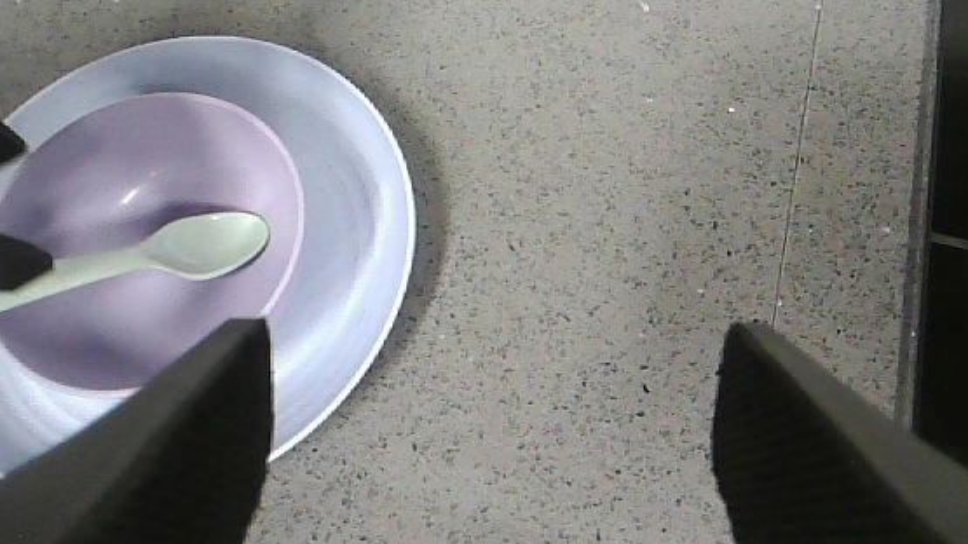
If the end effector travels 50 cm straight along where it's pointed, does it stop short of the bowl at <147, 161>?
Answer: no
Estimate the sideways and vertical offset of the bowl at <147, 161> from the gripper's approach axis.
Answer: left 16.4 cm, down 7.5 cm
